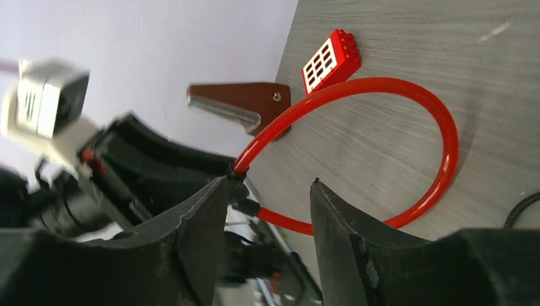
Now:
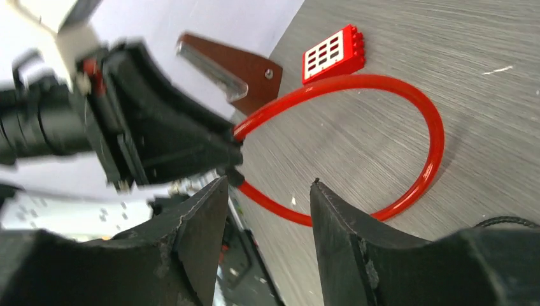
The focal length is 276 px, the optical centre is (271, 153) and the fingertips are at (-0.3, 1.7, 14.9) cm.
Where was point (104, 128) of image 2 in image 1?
[116, 200]
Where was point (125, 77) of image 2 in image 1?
[116, 153]
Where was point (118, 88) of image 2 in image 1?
[113, 164]
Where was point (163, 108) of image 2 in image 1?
[159, 168]
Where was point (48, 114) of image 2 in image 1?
[72, 200]
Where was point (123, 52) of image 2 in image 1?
[113, 131]
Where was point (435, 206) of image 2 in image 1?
[467, 193]
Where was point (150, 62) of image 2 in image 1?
[143, 129]
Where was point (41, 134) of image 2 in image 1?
[71, 219]
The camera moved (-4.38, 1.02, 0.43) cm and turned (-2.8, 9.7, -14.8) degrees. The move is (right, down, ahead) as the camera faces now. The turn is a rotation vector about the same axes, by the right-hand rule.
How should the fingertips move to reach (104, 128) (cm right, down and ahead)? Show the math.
Match in image 1: (116, 200)
Lens distortion: small
Without the rotation = (116, 200) rotated by (2.8, -9.7, 14.8) degrees = (42, 139)
Disparity in x = 42 - 104 = -62 px
Pixels from centre = 42 - 271 = -229 px
Depth = (focal length * move right - pixels from centre * move ahead) / disparity = (276 * (-4.38) - (-229) * 0.43) / (-62) = (-1208.88 - (-98.47)) / (-62) = -1110.41 / (-62) = 17.9 cm
Right of the camera = (x - centre x) * depth / focal length = (104 - 271) * 17.9 / 276 = -10.8 cm
Down from the camera = (y - centre y) * depth / focal length = (128 - 153) * 17.9 / 276 = -1.6 cm
From the fingertips = (right, down, depth) - fingertips = (-10.8, -1.6, 17.9) - (-0.3, 1.7, 14.9) = (-10.5, -3.3, 3.0) cm
Between the fingers? no
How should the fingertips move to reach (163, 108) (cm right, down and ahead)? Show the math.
Match in image 1: (159, 168)
Lens distortion: small
Without the rotation = (159, 168) rotated by (2.8, -9.7, 14.8) degrees = (102, 117)
Disparity in x = 102 - 163 = -61 px
Pixels from centre = 102 - 271 = -169 px
Depth = (focal length * move right - pixels from centre * move ahead) / disparity = (276 * (-4.38) - (-169) * 0.43) / (-61) = (-1208.88 - (-72.67)) / (-61) = -1136.21 / (-61) = 18.6 cm
Right of the camera = (x - centre x) * depth / focal length = (163 - 271) * 18.6 / 276 = -7.3 cm
Down from the camera = (y - centre y) * depth / focal length = (108 - 153) * 18.6 / 276 = -3.0 cm
From the fingertips = (right, down, depth) - fingertips = (-7.3, -3.0, 18.6) - (-0.3, 1.7, 14.9) = (-7.0, -4.7, 3.7) cm
Between the fingers? no
